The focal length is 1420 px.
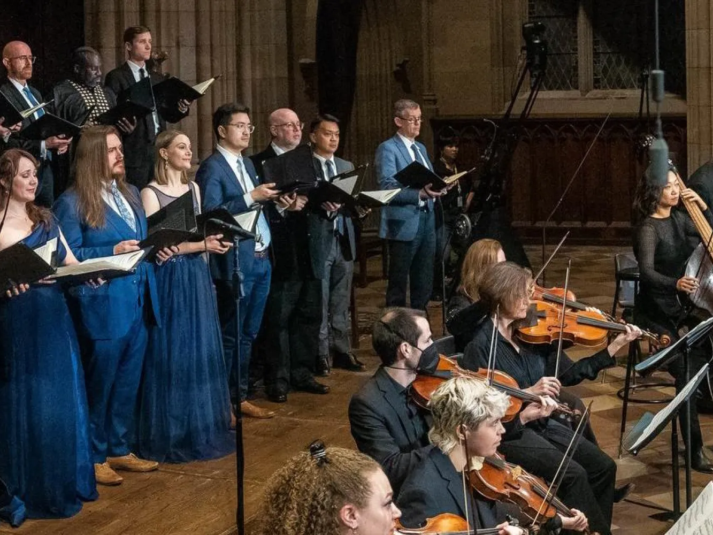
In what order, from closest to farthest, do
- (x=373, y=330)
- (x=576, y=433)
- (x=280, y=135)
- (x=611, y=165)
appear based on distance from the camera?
(x=576, y=433) → (x=373, y=330) → (x=280, y=135) → (x=611, y=165)

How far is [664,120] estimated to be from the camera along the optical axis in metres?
13.0

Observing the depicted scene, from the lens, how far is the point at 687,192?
7.21 m

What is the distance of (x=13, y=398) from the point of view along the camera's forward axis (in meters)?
5.76

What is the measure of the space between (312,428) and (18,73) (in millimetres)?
2444

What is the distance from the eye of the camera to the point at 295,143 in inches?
313

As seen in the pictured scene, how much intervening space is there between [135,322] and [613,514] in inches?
89.7

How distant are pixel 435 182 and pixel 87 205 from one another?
2.59m

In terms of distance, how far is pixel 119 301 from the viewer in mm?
6179

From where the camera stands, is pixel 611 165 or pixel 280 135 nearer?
pixel 280 135

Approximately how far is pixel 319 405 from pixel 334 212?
1.06 metres

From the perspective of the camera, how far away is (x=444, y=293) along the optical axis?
26.7 ft

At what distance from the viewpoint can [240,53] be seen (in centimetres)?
1062

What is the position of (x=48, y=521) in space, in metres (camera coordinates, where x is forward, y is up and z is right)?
(5.77, -1.03, -1.25)

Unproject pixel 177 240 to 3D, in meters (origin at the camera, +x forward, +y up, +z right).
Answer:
(6.06, 0.12, -0.76)

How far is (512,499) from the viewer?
4731 millimetres

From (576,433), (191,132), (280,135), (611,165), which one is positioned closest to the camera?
(576,433)

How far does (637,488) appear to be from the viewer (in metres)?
6.52

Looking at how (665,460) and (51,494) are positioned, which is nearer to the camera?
(51,494)

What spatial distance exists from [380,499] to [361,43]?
36.0 feet

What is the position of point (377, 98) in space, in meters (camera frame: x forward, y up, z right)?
(14.14, 1.69, 0.21)

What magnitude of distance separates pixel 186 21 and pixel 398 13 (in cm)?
462
